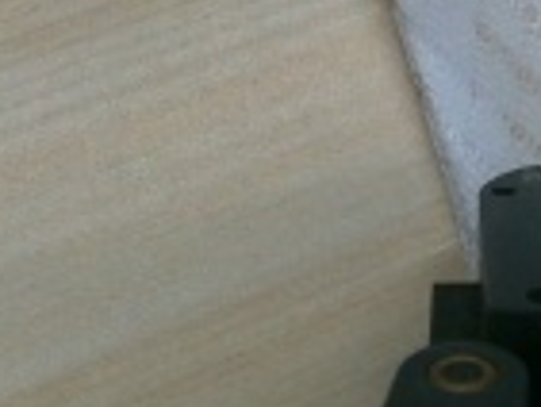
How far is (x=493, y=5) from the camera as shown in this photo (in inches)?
5.27

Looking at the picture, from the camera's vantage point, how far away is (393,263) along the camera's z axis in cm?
12.5

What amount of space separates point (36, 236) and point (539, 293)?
76 millimetres

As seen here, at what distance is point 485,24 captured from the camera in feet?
0.44

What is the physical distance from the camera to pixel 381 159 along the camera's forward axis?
0.416ft

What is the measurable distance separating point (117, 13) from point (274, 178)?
34 millimetres

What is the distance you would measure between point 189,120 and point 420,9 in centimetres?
4.1

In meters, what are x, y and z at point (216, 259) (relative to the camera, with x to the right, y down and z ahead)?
(-0.007, 0.008, 0.125)

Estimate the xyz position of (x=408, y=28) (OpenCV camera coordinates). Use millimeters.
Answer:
(22, -28, 130)

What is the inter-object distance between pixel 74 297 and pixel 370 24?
0.06 metres

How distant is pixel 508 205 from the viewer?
9.1 centimetres

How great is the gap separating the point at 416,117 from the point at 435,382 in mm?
67

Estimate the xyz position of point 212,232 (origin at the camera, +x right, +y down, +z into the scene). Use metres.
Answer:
(-0.007, 0.004, 0.126)

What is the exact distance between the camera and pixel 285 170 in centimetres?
12.7

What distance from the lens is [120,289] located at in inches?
4.92

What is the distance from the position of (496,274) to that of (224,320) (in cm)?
5.4

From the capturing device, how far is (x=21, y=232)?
0.417ft

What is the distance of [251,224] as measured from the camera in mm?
126
